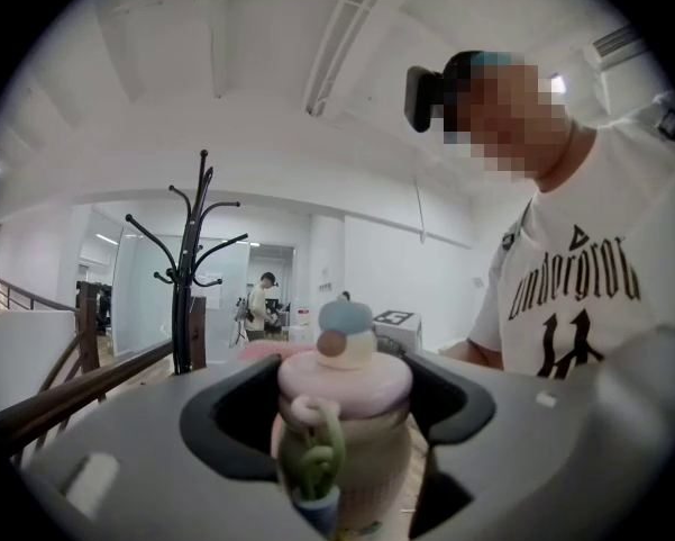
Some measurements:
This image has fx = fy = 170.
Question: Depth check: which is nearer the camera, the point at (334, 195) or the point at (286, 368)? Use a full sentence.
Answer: The point at (334, 195) and the point at (286, 368) differ in depth, and the closer of them is the point at (286, 368).

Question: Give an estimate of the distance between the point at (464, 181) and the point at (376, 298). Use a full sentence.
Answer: The point at (464, 181) and the point at (376, 298) are 2.57 m apart.

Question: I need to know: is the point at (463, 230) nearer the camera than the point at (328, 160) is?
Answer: No

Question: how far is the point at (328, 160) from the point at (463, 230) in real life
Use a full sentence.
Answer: Going straight from the point at (463, 230) to the point at (328, 160) covers 2.30 m.

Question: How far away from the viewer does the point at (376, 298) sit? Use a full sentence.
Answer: The point at (376, 298) is at a depth of 1.66 m.

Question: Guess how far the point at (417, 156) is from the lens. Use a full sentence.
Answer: The picture puts the point at (417, 156) at a depth of 2.06 m.

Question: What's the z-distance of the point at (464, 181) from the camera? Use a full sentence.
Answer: Seen from the camera, the point at (464, 181) lies at a depth of 2.28 m.

